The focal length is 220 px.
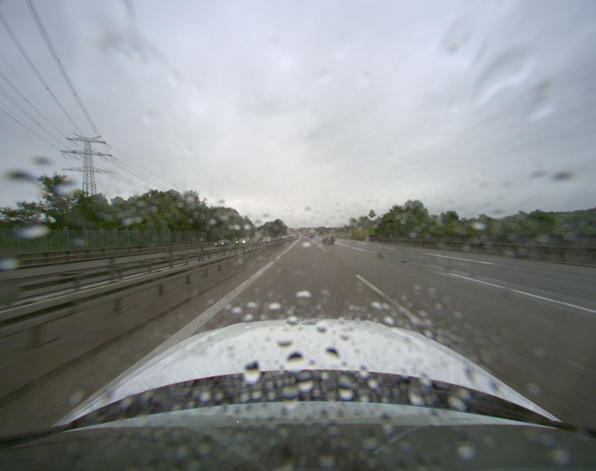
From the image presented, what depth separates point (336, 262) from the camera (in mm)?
12345

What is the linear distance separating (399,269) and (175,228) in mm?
52848

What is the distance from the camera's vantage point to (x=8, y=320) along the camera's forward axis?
8.52ft

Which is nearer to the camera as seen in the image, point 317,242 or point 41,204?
point 317,242

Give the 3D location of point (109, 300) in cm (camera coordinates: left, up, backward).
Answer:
(335, -115, -388)

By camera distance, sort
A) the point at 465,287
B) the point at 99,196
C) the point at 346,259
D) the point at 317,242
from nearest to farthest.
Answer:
1. the point at 465,287
2. the point at 346,259
3. the point at 317,242
4. the point at 99,196

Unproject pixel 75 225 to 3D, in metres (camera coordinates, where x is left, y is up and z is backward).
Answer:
(42.24, 1.51, -41.51)

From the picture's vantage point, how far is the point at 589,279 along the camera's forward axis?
23.5 ft

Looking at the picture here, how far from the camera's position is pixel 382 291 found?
19.6 feet

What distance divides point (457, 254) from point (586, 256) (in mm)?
5801

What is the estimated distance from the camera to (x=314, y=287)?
6535mm

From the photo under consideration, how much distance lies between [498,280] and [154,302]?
10.0m

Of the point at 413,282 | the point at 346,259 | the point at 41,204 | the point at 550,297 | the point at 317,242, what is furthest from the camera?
the point at 41,204

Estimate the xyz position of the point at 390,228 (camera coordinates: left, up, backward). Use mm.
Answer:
(-17777, 1208, -44824)

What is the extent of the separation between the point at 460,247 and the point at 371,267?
51.4ft

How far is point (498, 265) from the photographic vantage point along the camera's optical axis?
1070 cm

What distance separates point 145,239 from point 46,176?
26038mm

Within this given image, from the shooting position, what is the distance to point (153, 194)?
57268 mm

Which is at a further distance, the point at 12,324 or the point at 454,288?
the point at 454,288

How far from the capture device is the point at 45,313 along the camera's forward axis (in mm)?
2986

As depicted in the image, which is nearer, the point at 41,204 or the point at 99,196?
the point at 41,204

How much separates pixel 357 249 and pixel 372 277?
1498 cm

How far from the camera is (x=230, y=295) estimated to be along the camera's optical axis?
591 centimetres
